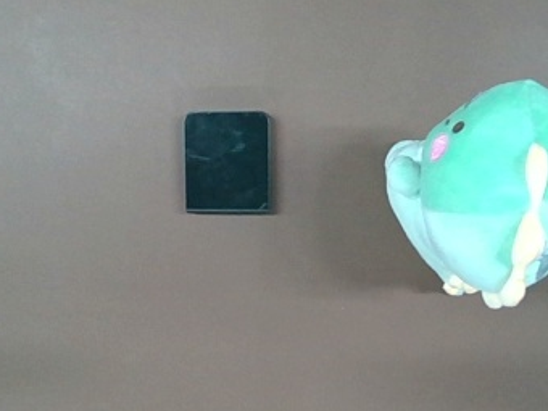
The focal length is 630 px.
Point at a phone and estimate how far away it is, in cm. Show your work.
Pixel: (229, 163)
Edge pixels: (228, 112), (228, 213)
Apparent size = 213 − 112 = 101 px
True size ≈ 8.4 cm
Depth = focal length × true size ÷ apparent size = 630 × 8.4 ÷ 101 = 52.4 cm
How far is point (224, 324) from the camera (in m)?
0.554
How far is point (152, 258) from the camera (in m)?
0.550
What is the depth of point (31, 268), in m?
0.560
